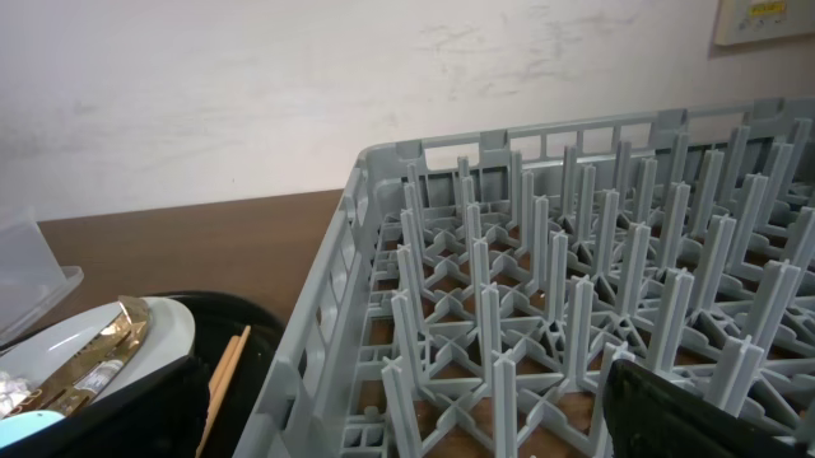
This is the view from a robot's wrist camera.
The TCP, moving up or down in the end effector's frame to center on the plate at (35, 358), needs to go 0.191 m down.
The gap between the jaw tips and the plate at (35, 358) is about 0.441 m.
